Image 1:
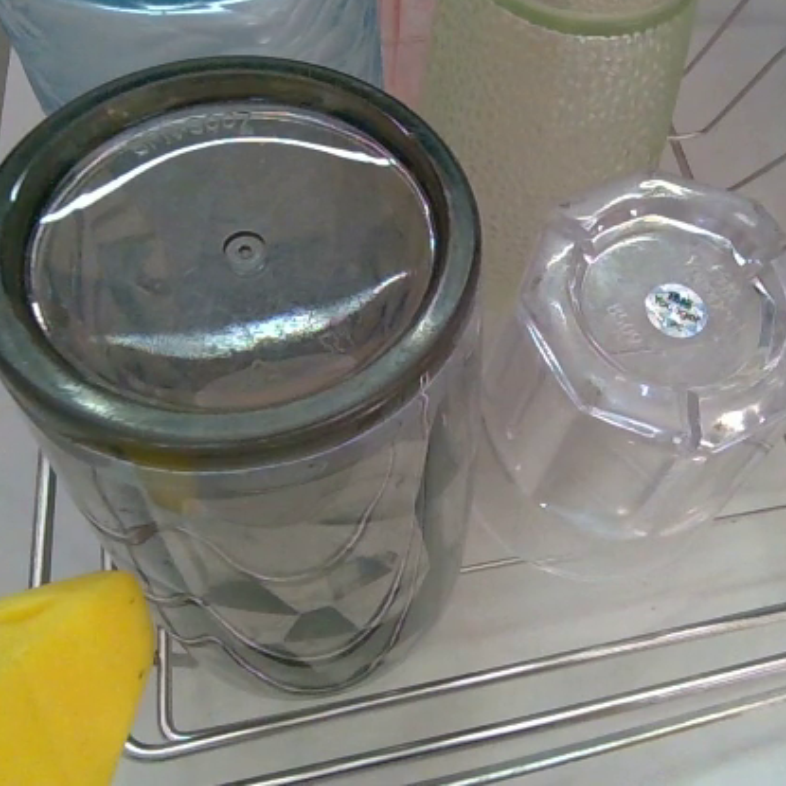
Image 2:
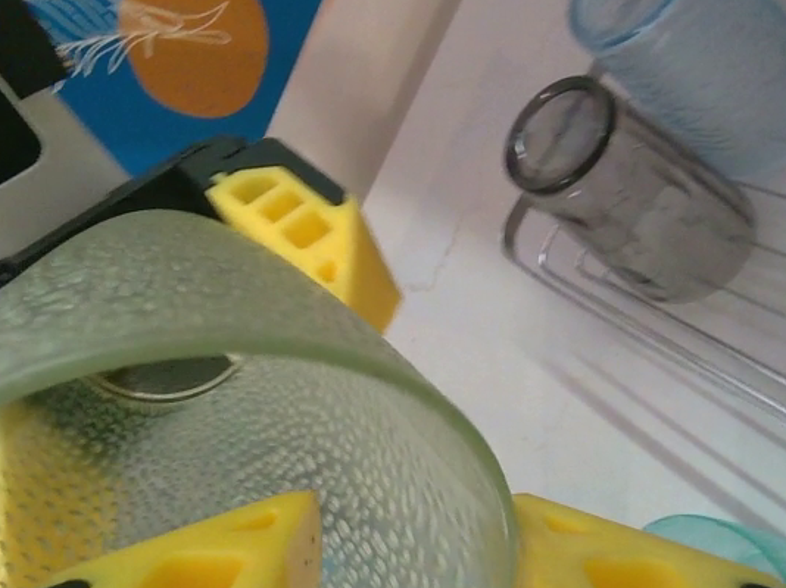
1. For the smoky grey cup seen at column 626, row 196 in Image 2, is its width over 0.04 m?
yes
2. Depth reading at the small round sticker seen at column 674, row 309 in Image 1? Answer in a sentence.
The camera is separated from the small round sticker seen at column 674, row 309 in Image 1 by 0.156 m.
